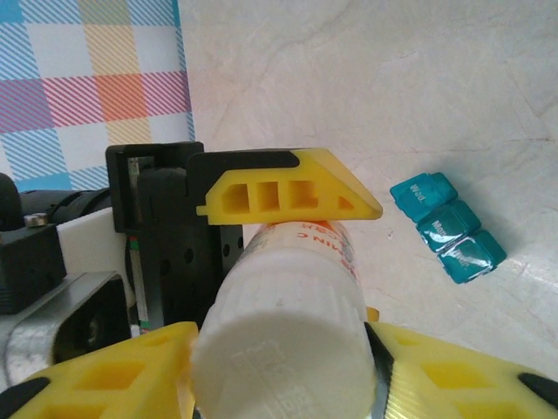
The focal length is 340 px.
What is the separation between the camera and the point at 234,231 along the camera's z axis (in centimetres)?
18.1

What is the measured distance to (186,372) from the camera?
0.076m

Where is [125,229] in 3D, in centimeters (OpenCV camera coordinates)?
(-5.8, 0.7, 13.3)

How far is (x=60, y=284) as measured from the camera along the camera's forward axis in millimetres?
97

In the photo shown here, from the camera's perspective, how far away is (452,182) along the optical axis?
11.00 inches

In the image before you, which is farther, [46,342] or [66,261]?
[66,261]

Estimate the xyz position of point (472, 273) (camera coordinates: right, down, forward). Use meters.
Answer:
(0.151, 0.048, 0.259)

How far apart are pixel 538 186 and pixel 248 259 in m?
0.231

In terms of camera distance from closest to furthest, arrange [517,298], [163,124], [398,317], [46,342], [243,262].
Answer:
[46,342], [243,262], [517,298], [398,317], [163,124]

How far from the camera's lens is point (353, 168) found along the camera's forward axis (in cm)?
36.7

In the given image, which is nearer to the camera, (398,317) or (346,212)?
(346,212)

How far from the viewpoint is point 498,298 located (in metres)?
0.271

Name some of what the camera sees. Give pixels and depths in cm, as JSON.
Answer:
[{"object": "white cap", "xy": [279, 350], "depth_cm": 7.0}]

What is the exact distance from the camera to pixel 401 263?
1.133 ft

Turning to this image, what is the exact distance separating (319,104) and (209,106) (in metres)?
0.308

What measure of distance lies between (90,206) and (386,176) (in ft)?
0.862

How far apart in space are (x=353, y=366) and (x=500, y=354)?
28.5 centimetres

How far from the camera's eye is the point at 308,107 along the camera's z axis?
1.328 feet
